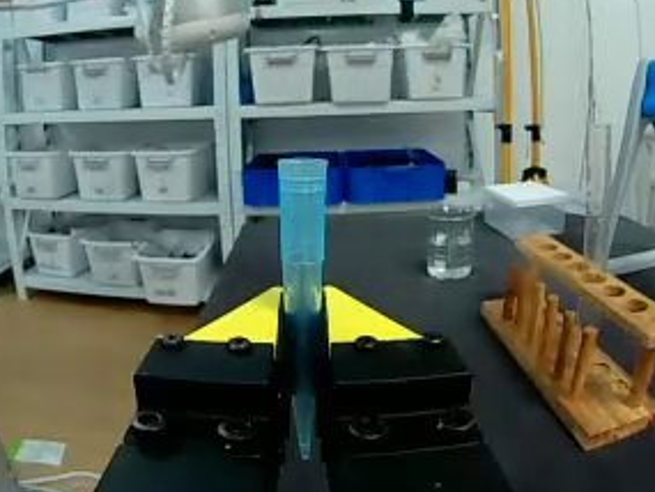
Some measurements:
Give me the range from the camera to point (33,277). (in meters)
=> 2.209 meters
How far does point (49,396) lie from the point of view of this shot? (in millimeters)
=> 1479 millimeters
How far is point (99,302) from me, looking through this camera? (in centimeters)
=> 227.5 centimeters
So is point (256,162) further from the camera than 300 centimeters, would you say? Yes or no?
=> no
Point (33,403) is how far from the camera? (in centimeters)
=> 141.5 centimeters
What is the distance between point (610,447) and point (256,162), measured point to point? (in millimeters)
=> 2226 millimeters
